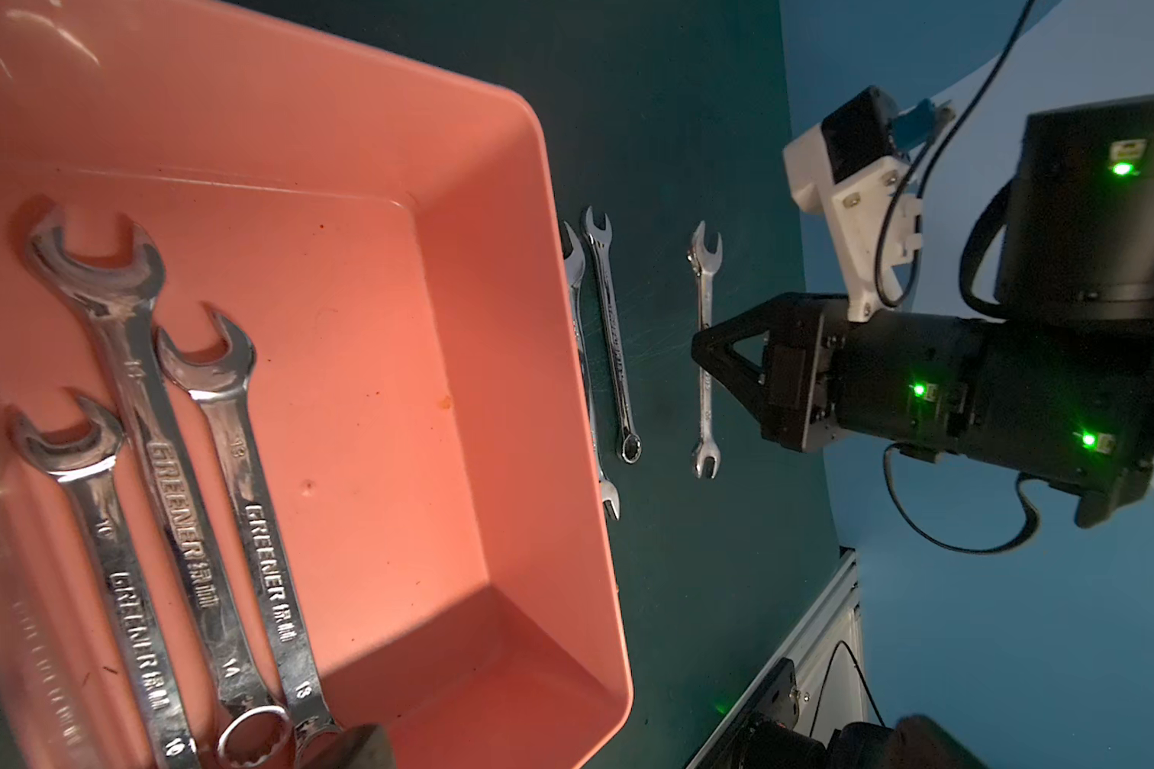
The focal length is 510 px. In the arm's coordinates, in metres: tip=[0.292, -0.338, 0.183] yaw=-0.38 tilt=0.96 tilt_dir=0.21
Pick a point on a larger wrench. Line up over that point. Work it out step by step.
Larger wrench: at (217, 384)
Going straight down, the gripper lands at: (320, 553)
Error right in the image: about -0.032 m
Error up in the image: about 0.062 m
Image right, in the arm's axes = (cos(yaw), sin(yaw)) = (cos(-0.38), sin(-0.38)) = (0.929, -0.371)
Image up, in the arm's axes = (-sin(yaw), cos(yaw)) = (0.371, 0.929)
Move = error right * image right + error up * image up = -0.032 * (0.929, -0.371) + 0.062 * (0.371, 0.929) = (-0.007, 0.069) m
Goal = tip + move = (0.292, -0.338) + (-0.007, 0.069) = (0.285, -0.269) m
Distance to move = sqrt((-0.007)^2 + 0.069^2) = 0.069 m
Lined up already (within 0.02 m)? 0.069 >= 0.02, so no
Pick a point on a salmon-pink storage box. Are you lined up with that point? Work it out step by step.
Salmon-pink storage box: at (334, 180)
Going straight down, the gripper lands at: (320, 553)
Error right in the image: about 0.001 m
Error up in the image: about 0.136 m
Image right, in the arm's axes = (cos(yaw), sin(yaw)) = (cos(-0.38), sin(-0.38)) = (0.929, -0.371)
Image up, in the arm's axes = (-sin(yaw), cos(yaw)) = (0.371, 0.929)
Move = error right * image right + error up * image up = 0.001 * (0.929, -0.371) + 0.136 * (0.371, 0.929) = (0.051, 0.126) m
Goal = tip + move = (0.292, -0.338) + (0.051, 0.126) = (0.343, -0.212) m
Distance to move = sqrt(0.051^2 + 0.126^2) = 0.136 m
Lined up (within 0.02 m)? 0.136 >= 0.02, so no
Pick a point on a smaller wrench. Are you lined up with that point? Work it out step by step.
Smaller wrench: at (630, 444)
Going straight down, the gripper lands at: (320, 553)
Error right in the image: about 0.181 m
Error up in the image: about 0.033 m
Image right, in the arm's axes = (cos(yaw), sin(yaw)) = (cos(-0.38), sin(-0.38)) = (0.929, -0.371)
Image up, in the arm's axes = (-sin(yaw), cos(yaw)) = (0.371, 0.929)
Move = error right * image right + error up * image up = 0.181 * (0.929, -0.371) + 0.033 * (0.371, 0.929) = (0.180, -0.036) m
Goal = tip + move = (0.292, -0.338) + (0.180, -0.036) = (0.472, -0.374) m
Distance to move = sqrt(0.180^2 + (-0.036)^2) = 0.184 m
Lined up (within 0.02 m)? 0.184 >= 0.02, so no
